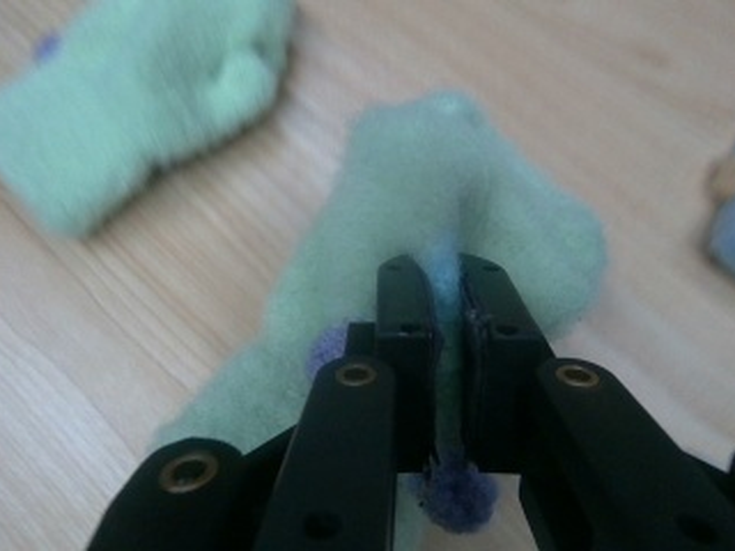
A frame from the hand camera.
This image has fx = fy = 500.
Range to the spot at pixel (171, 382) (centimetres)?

14.9

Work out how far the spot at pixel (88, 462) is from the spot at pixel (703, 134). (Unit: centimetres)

23.7

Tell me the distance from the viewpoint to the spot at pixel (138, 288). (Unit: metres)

0.157

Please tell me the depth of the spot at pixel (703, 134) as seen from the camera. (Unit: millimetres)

186

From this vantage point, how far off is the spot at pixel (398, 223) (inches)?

3.9

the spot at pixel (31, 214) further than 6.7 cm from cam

yes

